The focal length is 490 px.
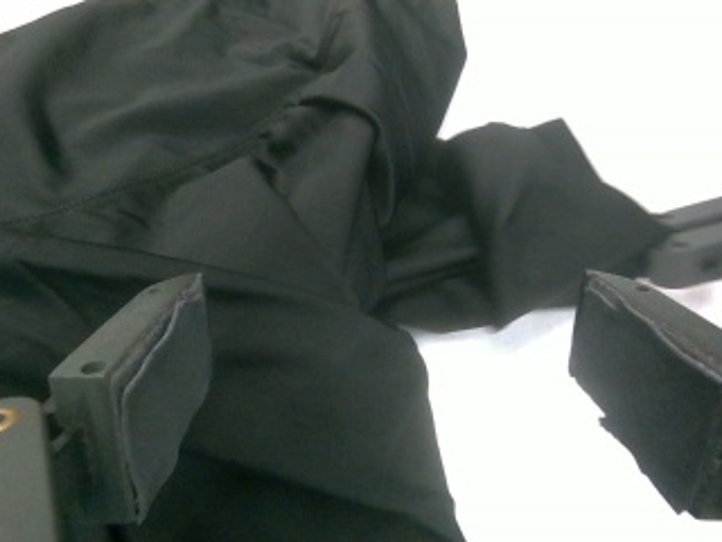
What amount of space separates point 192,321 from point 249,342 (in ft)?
0.130

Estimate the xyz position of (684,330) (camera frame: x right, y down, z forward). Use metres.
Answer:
(0.048, 0.009, 0.075)

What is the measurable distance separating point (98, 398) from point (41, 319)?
79 millimetres

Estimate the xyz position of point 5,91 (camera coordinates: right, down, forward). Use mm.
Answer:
(-129, -65, 171)

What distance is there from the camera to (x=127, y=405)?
0.211 feet

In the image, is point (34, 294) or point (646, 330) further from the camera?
point (34, 294)

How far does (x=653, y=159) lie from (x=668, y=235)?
0.356ft

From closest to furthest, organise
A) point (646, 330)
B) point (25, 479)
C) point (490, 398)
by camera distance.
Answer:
point (25, 479), point (646, 330), point (490, 398)

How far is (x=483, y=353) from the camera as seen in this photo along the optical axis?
6.98 inches

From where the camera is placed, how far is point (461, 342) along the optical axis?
0.178m

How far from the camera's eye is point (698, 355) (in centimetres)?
6.9

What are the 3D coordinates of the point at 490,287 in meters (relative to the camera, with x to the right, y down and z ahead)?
(0.045, 0.006, 0.174)

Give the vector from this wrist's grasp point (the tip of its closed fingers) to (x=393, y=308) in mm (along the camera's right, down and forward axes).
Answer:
(6, 6, 62)

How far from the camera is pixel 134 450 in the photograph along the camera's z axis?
0.065 meters

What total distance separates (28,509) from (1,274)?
0.099m

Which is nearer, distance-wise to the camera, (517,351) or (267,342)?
(267,342)

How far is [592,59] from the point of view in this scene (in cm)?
31.5

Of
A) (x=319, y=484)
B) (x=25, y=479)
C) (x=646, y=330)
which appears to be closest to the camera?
(x=25, y=479)

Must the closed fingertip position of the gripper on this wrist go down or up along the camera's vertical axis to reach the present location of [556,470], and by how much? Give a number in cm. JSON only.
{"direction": "down", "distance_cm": 5.6}

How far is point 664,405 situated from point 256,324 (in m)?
0.092

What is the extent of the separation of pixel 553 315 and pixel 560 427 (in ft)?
0.148

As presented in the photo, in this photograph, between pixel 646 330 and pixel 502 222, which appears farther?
pixel 502 222

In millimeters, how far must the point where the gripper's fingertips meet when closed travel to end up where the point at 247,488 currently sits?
55

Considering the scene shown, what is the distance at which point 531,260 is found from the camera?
0.176 meters

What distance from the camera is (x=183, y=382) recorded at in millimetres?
82

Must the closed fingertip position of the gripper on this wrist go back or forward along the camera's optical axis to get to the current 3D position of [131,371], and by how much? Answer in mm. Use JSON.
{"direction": "back", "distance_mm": 47}

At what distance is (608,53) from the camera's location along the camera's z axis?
0.323 meters
